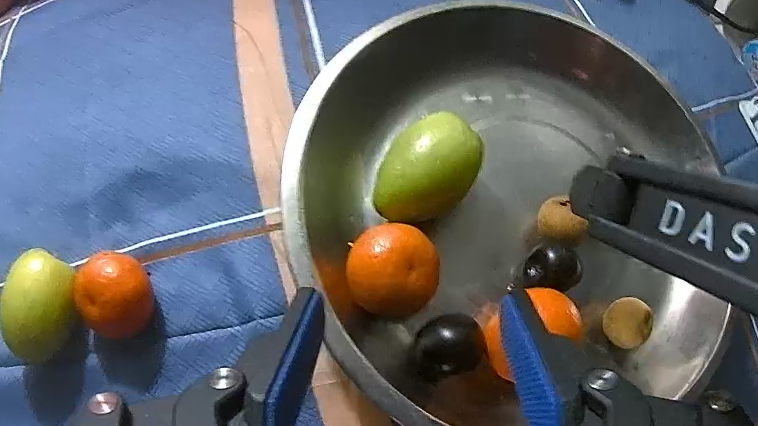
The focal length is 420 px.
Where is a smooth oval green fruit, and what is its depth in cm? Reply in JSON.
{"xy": [429, 167], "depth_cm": 16.9}
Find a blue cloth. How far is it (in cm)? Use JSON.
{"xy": [90, 120], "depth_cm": 18.7}
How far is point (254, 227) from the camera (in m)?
0.178
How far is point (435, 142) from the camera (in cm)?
17.2
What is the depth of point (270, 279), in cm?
17.0
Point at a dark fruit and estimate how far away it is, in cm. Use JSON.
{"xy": [448, 345], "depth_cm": 14.9}
